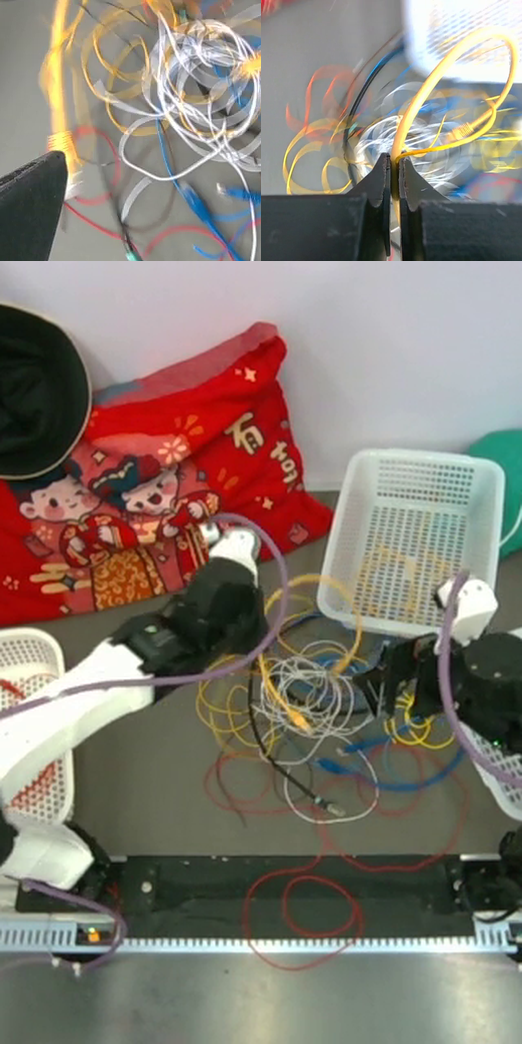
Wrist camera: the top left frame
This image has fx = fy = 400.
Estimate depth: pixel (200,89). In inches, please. approx. 16.5 in
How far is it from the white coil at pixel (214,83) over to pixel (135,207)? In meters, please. approx. 0.155 m
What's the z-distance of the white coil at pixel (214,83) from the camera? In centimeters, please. approx. 41.2 cm
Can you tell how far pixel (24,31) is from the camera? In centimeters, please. approx. 55.2 cm
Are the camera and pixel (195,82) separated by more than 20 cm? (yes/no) yes
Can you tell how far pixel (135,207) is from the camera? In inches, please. approx. 16.8 in
